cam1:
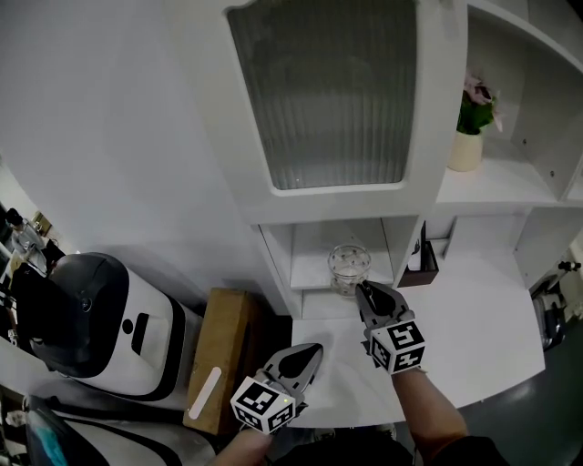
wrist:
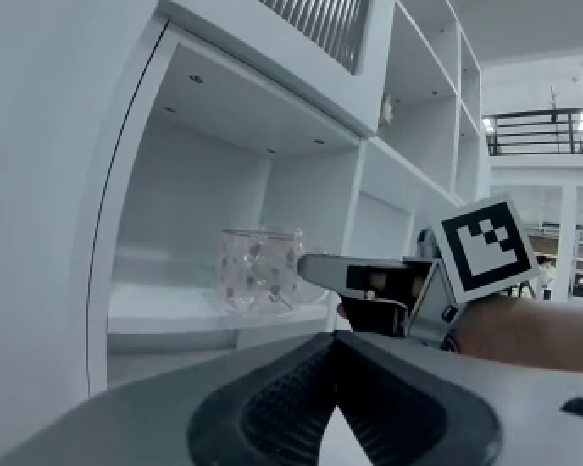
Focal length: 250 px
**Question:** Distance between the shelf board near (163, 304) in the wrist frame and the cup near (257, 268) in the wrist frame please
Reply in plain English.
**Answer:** That's roughly 99 millimetres.

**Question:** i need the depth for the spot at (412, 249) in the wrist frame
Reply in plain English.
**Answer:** Maybe 964 millimetres.

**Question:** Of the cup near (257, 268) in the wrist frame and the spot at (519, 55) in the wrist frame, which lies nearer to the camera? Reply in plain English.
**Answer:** The nearer one is the cup near (257, 268) in the wrist frame.

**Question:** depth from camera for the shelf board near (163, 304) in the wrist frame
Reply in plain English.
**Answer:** Roughly 242 millimetres from the viewpoint.

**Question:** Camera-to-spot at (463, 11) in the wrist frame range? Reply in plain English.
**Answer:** Estimated at 3026 millimetres.

